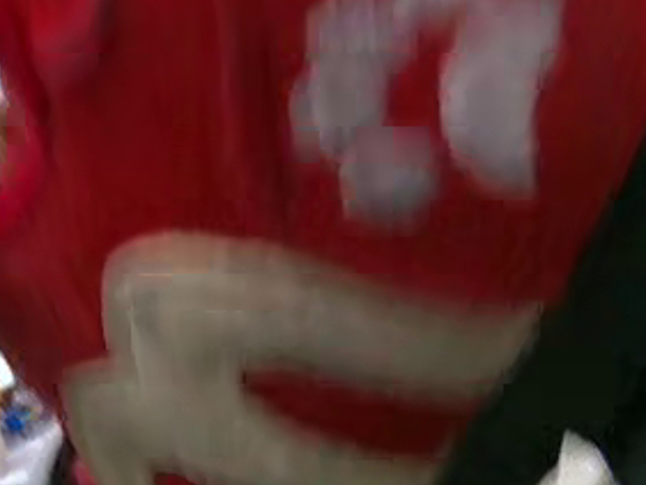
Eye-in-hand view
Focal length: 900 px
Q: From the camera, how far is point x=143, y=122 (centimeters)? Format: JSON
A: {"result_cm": 7.9}
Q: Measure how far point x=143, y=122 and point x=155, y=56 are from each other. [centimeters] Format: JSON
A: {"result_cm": 0.7}
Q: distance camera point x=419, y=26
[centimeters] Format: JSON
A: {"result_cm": 7.1}
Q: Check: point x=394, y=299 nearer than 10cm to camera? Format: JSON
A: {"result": true}
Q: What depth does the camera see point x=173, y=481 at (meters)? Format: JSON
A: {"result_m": 0.103}
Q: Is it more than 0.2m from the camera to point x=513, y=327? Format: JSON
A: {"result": false}
